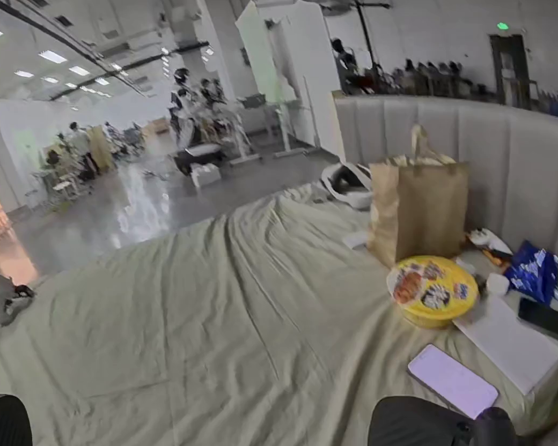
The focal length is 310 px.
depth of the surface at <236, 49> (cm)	544
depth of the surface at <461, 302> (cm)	51
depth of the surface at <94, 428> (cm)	39
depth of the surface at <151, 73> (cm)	656
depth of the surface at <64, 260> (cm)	249
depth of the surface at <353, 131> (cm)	120
